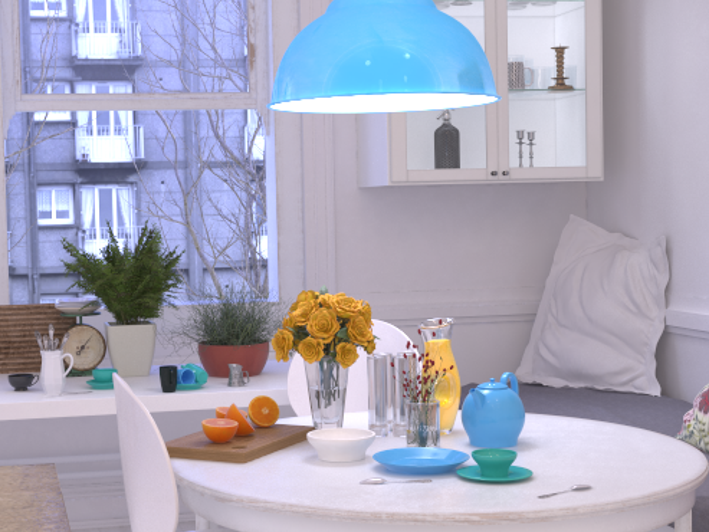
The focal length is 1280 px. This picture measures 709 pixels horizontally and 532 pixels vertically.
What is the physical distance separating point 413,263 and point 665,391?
3.43 feet

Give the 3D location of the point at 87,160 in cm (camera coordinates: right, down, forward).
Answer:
(-168, -67, 792)

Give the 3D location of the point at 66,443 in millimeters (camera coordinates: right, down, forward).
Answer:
(-1070, 662, 4670)

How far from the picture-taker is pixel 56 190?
7.88 m

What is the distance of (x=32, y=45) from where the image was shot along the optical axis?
4.72 metres

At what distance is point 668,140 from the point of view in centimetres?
459

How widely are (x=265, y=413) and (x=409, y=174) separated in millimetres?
1781

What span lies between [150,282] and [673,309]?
1.82 metres

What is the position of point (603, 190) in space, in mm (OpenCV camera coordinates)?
(958, -292, 5062)

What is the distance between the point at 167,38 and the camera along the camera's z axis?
4.86 m

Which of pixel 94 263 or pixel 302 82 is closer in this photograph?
pixel 302 82

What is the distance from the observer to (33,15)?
4718mm

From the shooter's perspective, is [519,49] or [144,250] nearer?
[144,250]

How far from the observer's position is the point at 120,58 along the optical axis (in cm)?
481

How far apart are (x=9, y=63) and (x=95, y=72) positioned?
1.07 feet

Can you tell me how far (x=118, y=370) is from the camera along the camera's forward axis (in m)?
4.14

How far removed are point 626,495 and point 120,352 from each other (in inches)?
85.5

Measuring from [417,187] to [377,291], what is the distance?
1.42 feet

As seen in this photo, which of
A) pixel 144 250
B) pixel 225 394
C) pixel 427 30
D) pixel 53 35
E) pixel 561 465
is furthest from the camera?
pixel 53 35

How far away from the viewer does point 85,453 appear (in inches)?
185

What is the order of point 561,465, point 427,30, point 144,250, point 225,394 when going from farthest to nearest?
point 144,250, point 225,394, point 427,30, point 561,465

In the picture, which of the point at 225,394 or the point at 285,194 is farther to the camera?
the point at 285,194

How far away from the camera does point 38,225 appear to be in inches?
309
